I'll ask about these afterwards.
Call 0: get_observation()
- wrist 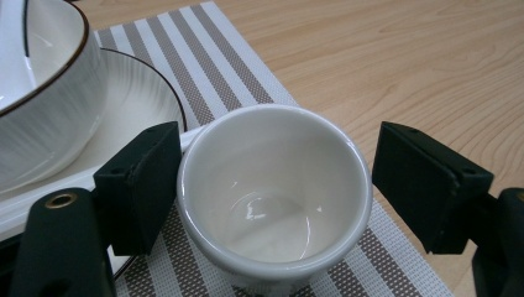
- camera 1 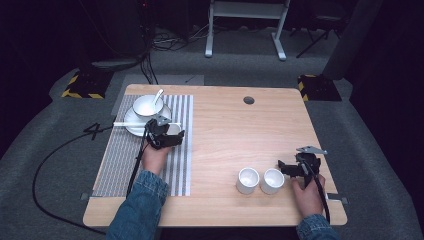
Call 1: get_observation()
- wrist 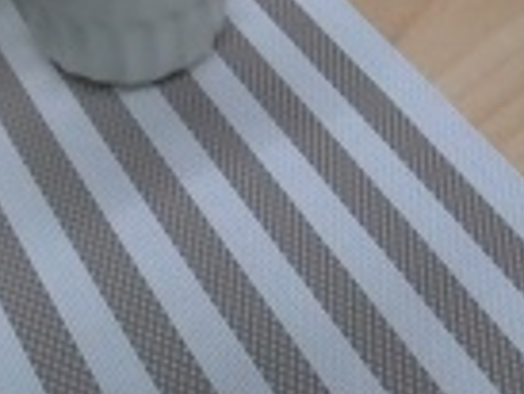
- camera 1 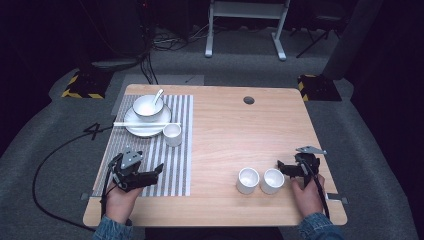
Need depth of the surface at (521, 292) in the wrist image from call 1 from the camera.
213 mm.

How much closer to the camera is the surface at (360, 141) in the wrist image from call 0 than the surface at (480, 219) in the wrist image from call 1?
42 mm.

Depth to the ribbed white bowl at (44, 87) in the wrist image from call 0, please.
100 mm.

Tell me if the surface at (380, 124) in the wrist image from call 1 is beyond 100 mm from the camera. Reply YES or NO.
YES.

